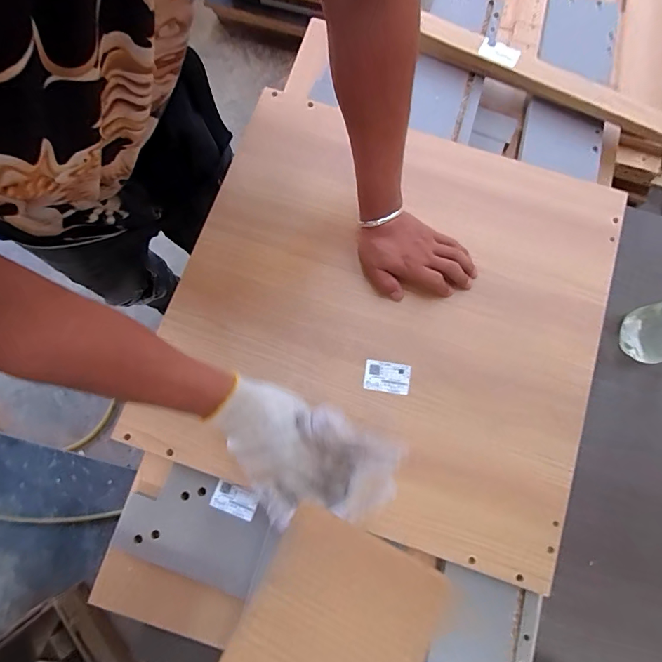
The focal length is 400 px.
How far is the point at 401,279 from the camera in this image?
0.543 m

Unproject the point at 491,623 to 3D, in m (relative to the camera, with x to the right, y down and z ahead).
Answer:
(0.199, 0.363, 0.484)

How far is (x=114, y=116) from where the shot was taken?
354 millimetres

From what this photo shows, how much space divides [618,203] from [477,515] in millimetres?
495

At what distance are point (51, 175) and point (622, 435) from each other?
0.759 metres

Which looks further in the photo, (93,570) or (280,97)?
(93,570)

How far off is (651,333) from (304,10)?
4.654 feet

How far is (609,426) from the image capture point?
0.595 meters

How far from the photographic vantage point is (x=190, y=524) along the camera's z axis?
510 mm

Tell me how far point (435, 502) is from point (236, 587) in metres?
0.270

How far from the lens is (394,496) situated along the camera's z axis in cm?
47.9

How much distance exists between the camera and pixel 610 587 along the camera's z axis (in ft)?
1.738

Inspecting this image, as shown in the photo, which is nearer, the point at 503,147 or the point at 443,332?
the point at 443,332

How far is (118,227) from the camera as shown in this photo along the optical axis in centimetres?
58.9

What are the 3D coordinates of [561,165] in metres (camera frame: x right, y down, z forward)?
(0.357, -0.256, 0.630)

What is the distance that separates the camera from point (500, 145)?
654 millimetres

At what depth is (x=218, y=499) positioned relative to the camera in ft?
1.704

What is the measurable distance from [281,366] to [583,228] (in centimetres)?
48.0

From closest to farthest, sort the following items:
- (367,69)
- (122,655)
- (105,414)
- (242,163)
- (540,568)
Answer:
(367,69), (540,568), (242,163), (122,655), (105,414)

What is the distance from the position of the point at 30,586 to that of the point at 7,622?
0.081m

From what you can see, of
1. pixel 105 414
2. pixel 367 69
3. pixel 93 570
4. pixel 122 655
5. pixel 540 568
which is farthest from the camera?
pixel 105 414

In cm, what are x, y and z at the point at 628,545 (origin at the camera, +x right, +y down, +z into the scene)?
(40.4, 29.2, 53.8)

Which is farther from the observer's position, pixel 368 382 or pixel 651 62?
pixel 651 62
